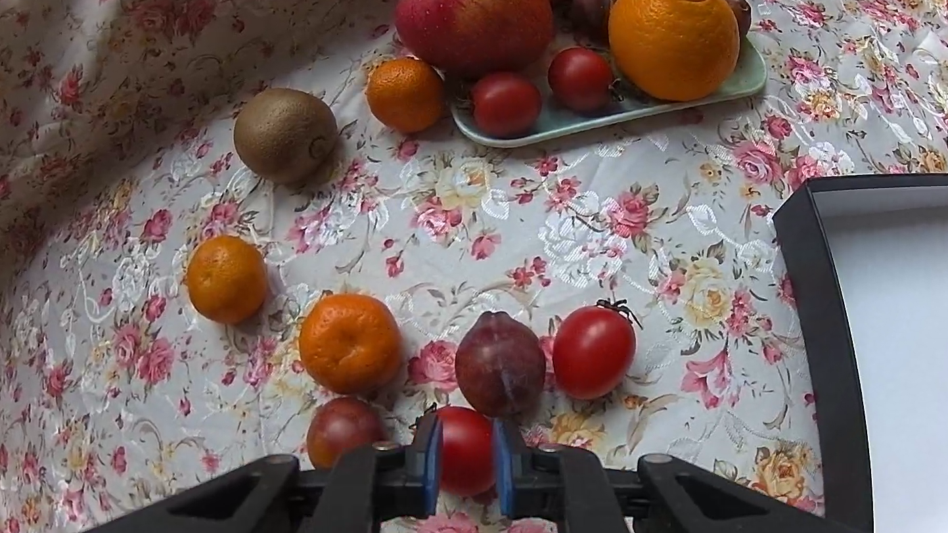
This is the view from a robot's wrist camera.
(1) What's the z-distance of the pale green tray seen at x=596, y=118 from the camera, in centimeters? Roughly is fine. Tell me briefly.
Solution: The depth of the pale green tray seen at x=596, y=118 is 24cm.
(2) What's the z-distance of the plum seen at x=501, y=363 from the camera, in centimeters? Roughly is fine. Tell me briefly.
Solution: The depth of the plum seen at x=501, y=363 is 18cm.
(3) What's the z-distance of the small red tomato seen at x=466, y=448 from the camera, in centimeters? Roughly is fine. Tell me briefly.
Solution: The depth of the small red tomato seen at x=466, y=448 is 18cm.
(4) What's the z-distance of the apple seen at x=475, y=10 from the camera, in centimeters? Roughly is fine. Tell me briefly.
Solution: The depth of the apple seen at x=475, y=10 is 19cm.
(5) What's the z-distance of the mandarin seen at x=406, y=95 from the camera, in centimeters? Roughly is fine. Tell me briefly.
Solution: The depth of the mandarin seen at x=406, y=95 is 22cm.
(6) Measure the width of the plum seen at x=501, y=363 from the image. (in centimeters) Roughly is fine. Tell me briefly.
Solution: The physical width of the plum seen at x=501, y=363 comes out to 4cm.
